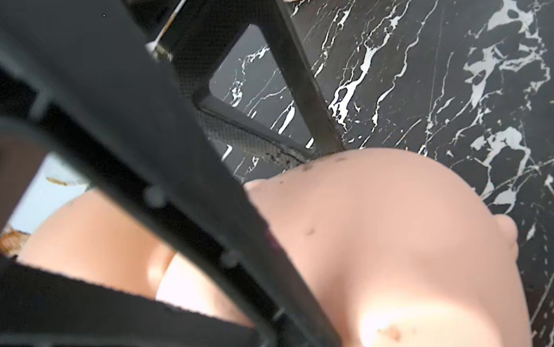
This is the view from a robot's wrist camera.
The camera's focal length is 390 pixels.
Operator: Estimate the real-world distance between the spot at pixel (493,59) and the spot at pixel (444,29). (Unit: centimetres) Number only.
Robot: 5.1
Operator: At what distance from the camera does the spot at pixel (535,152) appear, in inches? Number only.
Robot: 6.2
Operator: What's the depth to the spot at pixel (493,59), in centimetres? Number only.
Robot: 19.9
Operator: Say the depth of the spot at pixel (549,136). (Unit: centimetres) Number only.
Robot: 15.6
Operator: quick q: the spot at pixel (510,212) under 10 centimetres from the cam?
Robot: no
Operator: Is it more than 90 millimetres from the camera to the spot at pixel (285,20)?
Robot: yes
